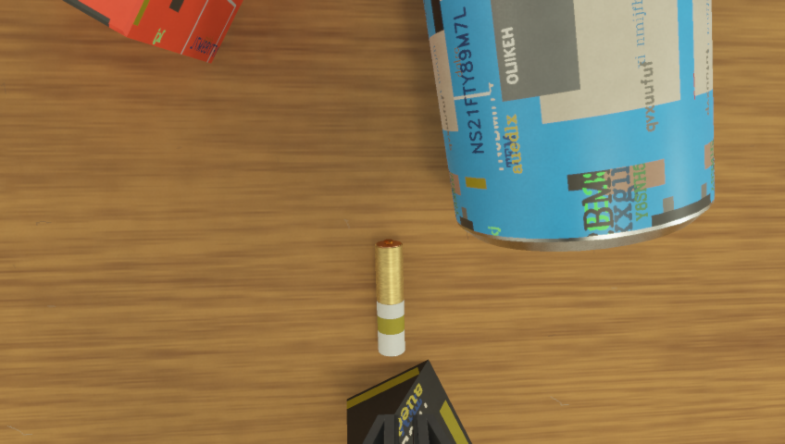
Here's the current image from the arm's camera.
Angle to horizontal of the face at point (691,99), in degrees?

23 deg

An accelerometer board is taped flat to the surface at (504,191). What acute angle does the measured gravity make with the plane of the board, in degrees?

42 deg

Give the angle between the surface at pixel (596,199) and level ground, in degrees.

18 deg

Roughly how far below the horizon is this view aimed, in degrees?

76 deg

